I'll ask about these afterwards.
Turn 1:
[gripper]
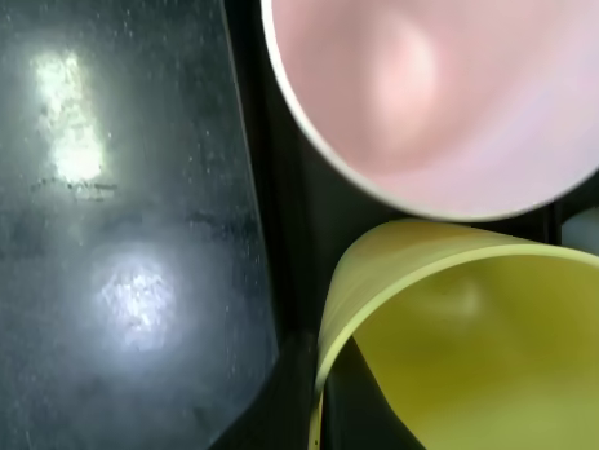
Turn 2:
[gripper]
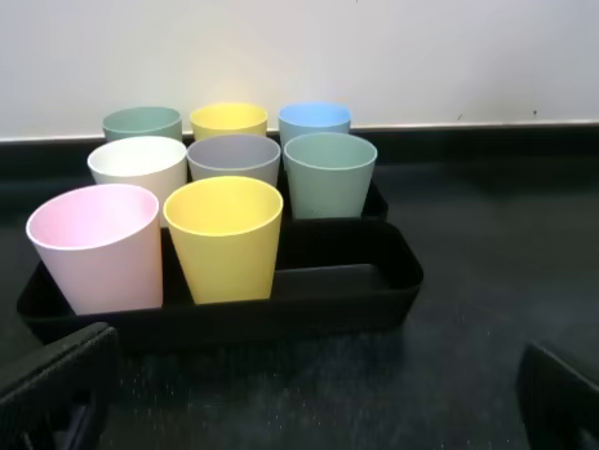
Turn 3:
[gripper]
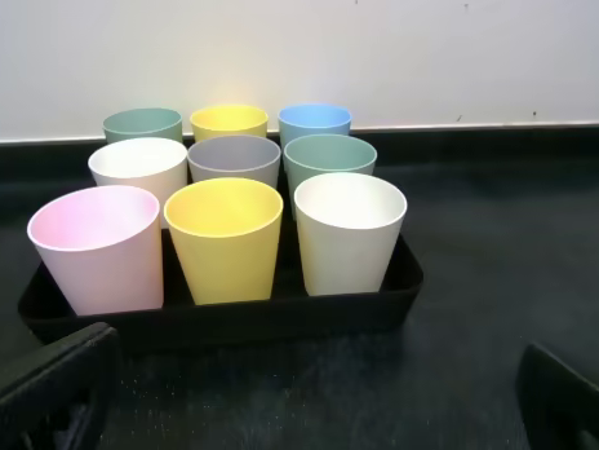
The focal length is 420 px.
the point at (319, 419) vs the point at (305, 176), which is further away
point at (305, 176)
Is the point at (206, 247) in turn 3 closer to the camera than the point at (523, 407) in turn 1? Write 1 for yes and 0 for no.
0
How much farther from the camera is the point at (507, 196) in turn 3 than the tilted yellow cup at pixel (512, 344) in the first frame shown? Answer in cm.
38.4
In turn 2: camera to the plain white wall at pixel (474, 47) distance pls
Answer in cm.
50.2
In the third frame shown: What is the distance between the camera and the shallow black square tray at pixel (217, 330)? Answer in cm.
28.4
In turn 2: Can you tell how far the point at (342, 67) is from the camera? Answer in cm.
50.3
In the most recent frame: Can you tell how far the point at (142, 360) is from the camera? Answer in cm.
28.4
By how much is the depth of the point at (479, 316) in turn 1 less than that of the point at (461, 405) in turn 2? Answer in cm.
10.8
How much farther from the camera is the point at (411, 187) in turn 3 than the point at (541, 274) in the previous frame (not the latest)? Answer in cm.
15.3
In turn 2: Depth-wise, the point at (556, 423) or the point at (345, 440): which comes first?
point at (556, 423)
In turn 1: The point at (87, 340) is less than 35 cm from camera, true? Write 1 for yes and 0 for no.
1
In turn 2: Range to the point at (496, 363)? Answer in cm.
28.6
